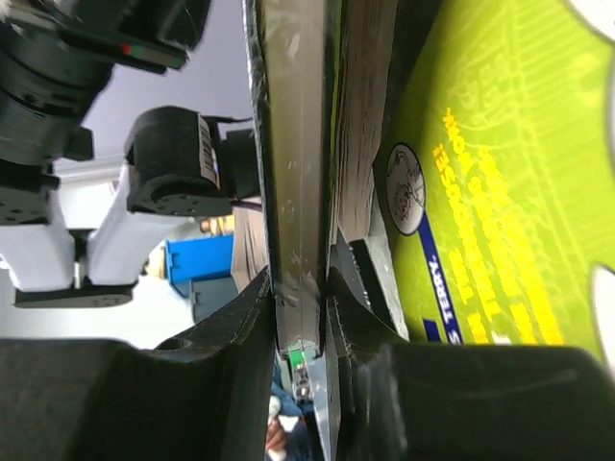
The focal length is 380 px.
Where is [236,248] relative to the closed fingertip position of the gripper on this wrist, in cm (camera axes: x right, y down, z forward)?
(-11.9, 1.2, 45.0)

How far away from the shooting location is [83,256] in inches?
17.58

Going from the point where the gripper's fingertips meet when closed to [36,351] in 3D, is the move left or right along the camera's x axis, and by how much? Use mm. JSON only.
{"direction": "left", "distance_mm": 19}

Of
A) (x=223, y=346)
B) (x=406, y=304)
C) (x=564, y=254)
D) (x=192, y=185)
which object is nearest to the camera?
(x=564, y=254)

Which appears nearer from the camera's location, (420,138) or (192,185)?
(420,138)

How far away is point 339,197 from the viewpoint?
189 millimetres

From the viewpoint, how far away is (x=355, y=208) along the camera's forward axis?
0.195 metres

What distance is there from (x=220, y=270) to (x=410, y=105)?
8.042ft

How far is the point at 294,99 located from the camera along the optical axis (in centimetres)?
7.3

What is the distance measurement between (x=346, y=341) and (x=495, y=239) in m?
0.035

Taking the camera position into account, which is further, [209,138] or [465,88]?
[209,138]

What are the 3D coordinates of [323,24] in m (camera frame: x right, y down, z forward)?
(0.001, -0.035, 0.065)

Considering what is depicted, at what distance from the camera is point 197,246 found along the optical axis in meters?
2.510

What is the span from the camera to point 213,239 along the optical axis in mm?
2542

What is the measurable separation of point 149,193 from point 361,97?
0.207 m

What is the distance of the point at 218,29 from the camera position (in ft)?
1.737

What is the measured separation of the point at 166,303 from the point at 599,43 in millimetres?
2814

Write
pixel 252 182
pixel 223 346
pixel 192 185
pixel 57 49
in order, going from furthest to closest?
pixel 252 182 → pixel 192 185 → pixel 57 49 → pixel 223 346

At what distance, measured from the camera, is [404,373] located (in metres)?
0.032

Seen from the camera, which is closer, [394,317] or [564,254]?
[564,254]

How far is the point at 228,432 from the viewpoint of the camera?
61mm

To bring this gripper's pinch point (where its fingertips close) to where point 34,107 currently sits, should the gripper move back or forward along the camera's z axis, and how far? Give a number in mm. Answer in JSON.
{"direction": "forward", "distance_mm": 55}

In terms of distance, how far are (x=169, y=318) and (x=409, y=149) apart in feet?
8.942

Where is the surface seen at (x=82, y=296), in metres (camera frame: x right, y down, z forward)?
(-0.282, 0.082, 0.452)

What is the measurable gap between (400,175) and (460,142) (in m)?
0.029

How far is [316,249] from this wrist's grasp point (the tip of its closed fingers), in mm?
54

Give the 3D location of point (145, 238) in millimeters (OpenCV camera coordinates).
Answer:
(-174, 10, 385)
